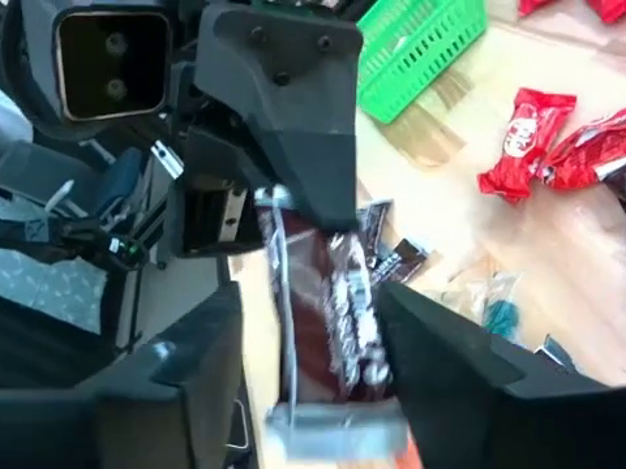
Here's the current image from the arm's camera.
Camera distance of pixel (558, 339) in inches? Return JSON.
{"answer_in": 9.2}

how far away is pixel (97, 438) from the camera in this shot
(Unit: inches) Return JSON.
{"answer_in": 1.3}

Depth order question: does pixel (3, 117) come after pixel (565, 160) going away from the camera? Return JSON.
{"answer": true}

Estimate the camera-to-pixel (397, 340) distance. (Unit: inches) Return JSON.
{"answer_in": 3.8}

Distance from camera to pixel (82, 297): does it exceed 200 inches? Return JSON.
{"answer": false}

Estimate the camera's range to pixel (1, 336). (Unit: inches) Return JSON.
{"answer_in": 78.7}

